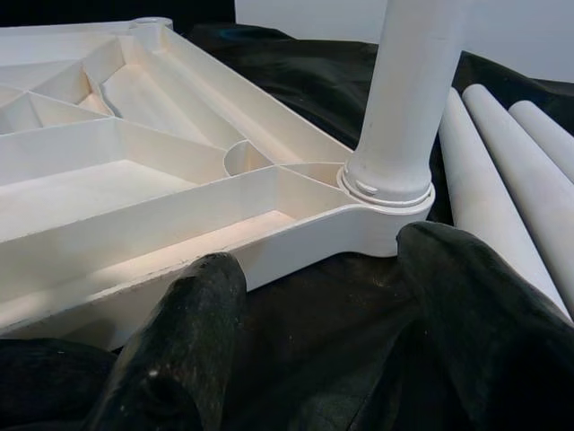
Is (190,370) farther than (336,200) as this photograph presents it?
No

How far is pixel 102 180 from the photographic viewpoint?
0.216 metres

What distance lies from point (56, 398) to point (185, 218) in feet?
0.278

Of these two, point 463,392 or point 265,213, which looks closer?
point 463,392

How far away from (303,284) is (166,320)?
102 millimetres

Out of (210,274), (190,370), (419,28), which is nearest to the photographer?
(190,370)

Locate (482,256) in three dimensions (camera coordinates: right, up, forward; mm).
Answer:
(38, -9, 71)

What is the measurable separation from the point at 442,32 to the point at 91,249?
15.3 cm

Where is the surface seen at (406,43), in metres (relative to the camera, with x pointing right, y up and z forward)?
(0.042, 0.060, 0.128)

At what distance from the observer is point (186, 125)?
284 millimetres

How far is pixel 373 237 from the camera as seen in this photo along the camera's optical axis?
0.169 meters

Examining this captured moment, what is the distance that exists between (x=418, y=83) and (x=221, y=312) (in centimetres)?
10.9

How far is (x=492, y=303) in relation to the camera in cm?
6.3

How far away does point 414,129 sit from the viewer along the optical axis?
0.146 m

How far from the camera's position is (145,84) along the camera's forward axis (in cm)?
35.5

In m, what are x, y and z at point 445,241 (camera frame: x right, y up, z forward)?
(0.035, -0.006, 0.080)

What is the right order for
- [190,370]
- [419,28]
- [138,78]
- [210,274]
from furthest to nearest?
[138,78] → [419,28] → [210,274] → [190,370]

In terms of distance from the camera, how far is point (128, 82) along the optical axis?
0.355 m

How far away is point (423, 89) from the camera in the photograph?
0.135m

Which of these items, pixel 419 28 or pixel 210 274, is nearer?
pixel 210 274

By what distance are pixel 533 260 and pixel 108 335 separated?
0.540 feet

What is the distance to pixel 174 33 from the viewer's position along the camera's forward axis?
0.410 meters
